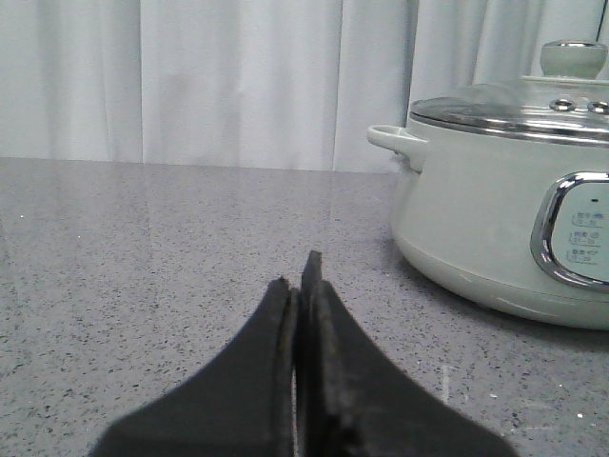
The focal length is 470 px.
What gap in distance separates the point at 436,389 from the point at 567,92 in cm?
22.6

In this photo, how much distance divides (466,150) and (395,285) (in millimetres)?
127

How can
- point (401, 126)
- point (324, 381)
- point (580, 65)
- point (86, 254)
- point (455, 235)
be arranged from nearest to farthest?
point (324, 381), point (455, 235), point (580, 65), point (86, 254), point (401, 126)

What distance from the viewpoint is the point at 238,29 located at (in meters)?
0.727

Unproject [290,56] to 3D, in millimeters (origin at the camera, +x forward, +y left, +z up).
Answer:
(739, 23, 238)

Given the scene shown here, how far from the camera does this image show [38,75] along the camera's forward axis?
0.735m

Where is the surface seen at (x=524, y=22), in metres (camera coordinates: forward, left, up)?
(0.745, -0.347, 0.293)

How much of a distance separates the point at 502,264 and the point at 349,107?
49.5cm

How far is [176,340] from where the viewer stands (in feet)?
0.972

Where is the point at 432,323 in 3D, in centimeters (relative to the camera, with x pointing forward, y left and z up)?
(32.9, -8.9, -8.1)

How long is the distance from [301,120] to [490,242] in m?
0.505

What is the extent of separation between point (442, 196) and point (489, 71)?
0.503m

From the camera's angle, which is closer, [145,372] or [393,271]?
[145,372]

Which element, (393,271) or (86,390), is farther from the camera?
(393,271)

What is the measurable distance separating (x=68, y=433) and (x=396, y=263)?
290 millimetres

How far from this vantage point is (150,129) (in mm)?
767

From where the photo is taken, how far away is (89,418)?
23.0 centimetres

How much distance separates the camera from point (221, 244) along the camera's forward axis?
0.455 m

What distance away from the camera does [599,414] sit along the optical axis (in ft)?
0.807

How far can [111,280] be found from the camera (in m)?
0.372

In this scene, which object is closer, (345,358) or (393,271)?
(345,358)

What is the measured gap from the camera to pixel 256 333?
0.298ft

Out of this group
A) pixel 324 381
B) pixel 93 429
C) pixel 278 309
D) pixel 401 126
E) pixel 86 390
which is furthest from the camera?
pixel 401 126
